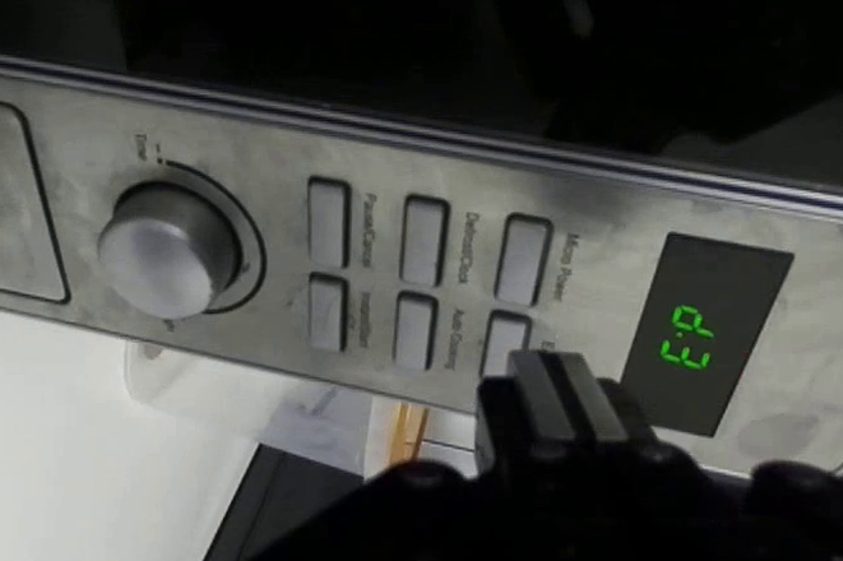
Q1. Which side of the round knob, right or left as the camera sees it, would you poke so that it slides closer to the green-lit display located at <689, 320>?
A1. left

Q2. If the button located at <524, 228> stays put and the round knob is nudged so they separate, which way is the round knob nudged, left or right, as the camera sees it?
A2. left

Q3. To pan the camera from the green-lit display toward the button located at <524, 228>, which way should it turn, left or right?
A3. left

